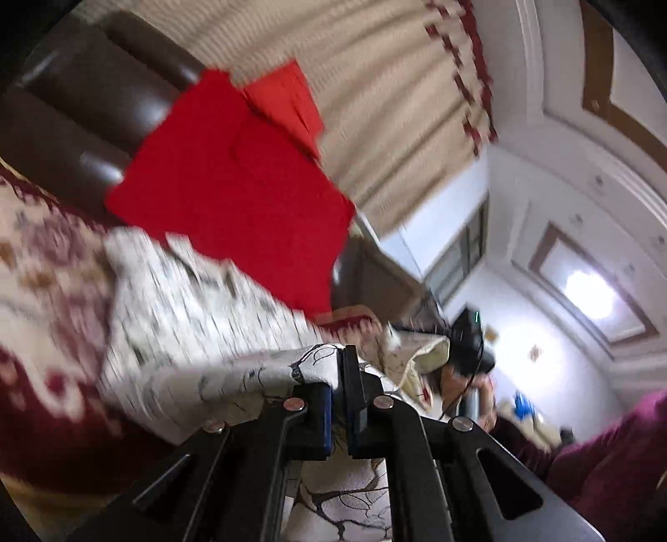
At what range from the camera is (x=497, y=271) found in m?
4.196

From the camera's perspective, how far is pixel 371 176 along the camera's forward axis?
1308 mm

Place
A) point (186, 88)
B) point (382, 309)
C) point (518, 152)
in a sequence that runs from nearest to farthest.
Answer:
point (186, 88) → point (382, 309) → point (518, 152)

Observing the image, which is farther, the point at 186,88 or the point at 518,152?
the point at 518,152

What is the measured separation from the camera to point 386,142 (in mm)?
1217

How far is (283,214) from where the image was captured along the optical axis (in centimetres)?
81.6

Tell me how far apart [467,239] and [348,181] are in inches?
103.78

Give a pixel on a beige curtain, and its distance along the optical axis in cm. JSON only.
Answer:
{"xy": [375, 83], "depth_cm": 96.3}

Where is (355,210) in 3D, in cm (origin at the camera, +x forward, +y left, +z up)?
(111.1, -9.8, 33.8)

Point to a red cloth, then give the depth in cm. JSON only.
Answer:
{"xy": [234, 183], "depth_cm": 64.6}

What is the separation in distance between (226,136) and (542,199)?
10.823 ft

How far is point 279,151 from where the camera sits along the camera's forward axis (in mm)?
761

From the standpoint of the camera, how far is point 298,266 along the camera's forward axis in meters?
0.896

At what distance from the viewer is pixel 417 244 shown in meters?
2.398

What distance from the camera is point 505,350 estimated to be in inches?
151.95

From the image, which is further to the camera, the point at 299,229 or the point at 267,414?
the point at 299,229

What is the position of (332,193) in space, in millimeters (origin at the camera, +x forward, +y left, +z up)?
(988, 6, 375)

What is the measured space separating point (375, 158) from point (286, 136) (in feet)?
2.108

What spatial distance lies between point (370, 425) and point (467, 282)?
498.2 cm
